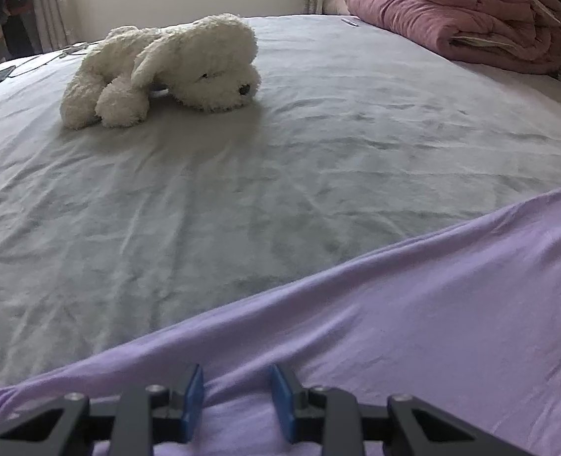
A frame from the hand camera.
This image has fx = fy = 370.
**Question:** Please report the distance between the lens and the point at <422, 419>. Give it in meters.
**Answer:** 0.080 m

**Question:** Does the point at <284, 177> appear deeper in the image than the point at <383, 347>? Answer yes or no.
**Answer:** Yes

**Question:** Which one's further back, the point at <316, 17> or the point at <359, 384>?
**Answer:** The point at <316, 17>

**Question:** Work out how far the point at <316, 374> is from the camera's viewpoint. Give it in meters.
**Answer:** 0.155 m

**Question:** What's the distance to the point at <223, 321> from the camera position? Give it in meters.
**Answer:** 0.173 m

